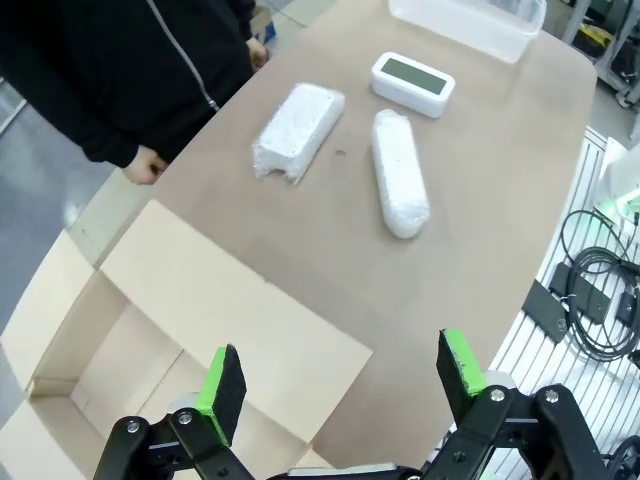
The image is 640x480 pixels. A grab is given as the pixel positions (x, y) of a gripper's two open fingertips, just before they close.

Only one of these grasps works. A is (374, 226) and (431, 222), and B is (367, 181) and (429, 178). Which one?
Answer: B

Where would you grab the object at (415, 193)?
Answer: [[370, 175], [422, 170]]

